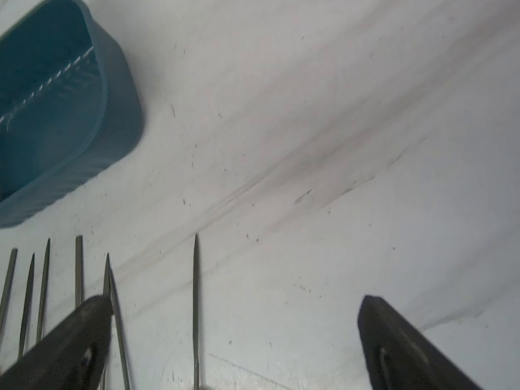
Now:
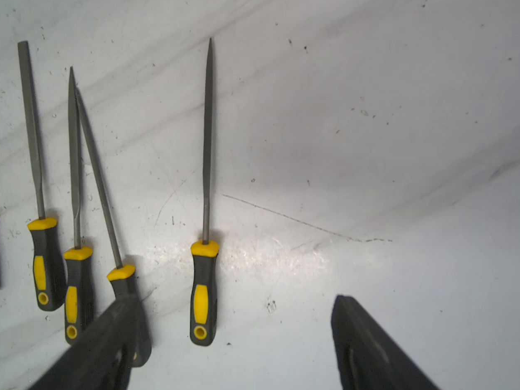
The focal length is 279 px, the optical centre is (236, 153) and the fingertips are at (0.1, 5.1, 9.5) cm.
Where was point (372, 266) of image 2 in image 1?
out of view
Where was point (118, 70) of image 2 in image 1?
[137, 255]
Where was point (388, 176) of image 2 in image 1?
[328, 340]
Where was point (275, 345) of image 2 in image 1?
out of view
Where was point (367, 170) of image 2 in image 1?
[312, 335]
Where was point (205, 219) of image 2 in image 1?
[195, 377]
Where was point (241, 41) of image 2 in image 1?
[216, 235]
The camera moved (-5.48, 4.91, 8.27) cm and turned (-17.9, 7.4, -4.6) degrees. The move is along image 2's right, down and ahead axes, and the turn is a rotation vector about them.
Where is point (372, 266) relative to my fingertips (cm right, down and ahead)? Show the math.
Same point in image 1: out of view, so can't triangulate
Depth by eye ~ 16.0 cm
Right of the camera ~ 7.9 cm
Down from the camera ~ 6.1 cm
Offset = (right, down, depth) - fingertips = (7.9, 6.1, 16.0) - (0.1, 5.1, 9.5) = (7.8, 1.0, 6.5) cm
Would closing now pinch that exact spot? no
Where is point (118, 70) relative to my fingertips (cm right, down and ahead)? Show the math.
Same point in image 1: (137, 255)
Lens distortion: small, but non-square pixels can throw off triangulation
Depth by eye ~ 18.2 cm
Right of the camera ~ -7.7 cm
Down from the camera ~ -5.0 cm
Offset = (right, down, depth) - fingertips = (-7.7, -5.0, 18.2) - (0.1, 5.1, 9.5) = (-7.8, -10.1, 8.7) cm
Would closing now pinch that exact spot? no
